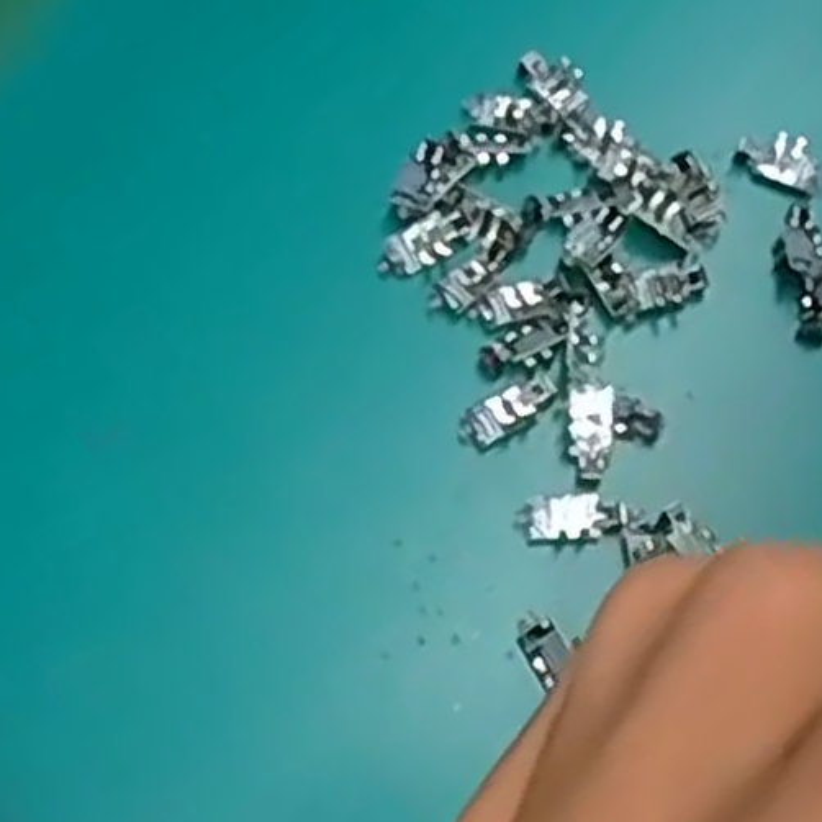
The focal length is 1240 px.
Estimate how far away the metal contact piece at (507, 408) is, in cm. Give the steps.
Opposite edges: (460, 438), (554, 384)
Actual size ≈ 2.7 cm
Apparent size = √((554 - 460)² + (438 - 384)²) = 108 px
Distance from the camera = focal length · actual size / apparent size = 1240 · 2.7 / 108 = 31.0 cm
